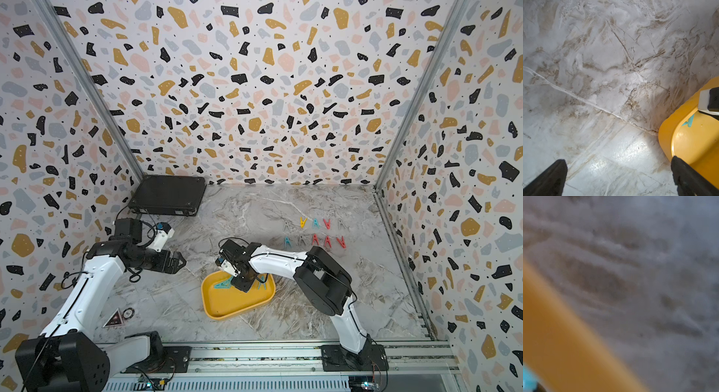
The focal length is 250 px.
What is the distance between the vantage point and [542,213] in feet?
0.260

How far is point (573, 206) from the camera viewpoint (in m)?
0.082

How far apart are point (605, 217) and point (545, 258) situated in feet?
0.078

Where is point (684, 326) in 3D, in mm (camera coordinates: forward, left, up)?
(102, -21, -11)

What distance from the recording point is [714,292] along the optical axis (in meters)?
0.103

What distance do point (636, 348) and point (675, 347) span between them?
0.047 feet

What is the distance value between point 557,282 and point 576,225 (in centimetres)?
1.9

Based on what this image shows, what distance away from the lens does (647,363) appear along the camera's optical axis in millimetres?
101

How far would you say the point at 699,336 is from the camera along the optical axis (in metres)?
0.105

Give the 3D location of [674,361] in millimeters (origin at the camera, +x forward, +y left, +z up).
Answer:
(104, -18, -24)

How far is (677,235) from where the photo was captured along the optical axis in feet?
0.312

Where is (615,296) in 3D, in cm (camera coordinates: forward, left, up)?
(9.2, 0.3, -0.1)

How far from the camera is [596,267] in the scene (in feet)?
0.289

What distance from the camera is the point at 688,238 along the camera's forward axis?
0.317ft

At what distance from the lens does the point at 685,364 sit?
0.346 feet
